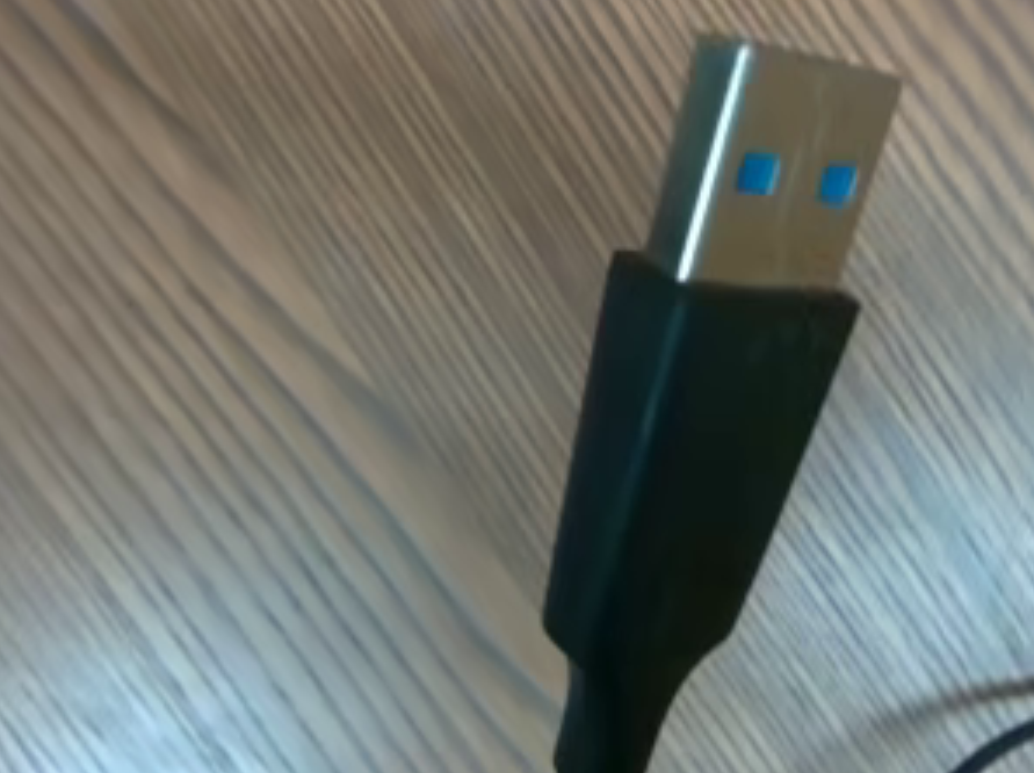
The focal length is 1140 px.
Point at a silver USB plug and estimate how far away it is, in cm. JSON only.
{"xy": [781, 109], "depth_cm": 7.3}
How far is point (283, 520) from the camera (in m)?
0.260
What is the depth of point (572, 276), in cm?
25.0
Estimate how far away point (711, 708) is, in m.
0.257
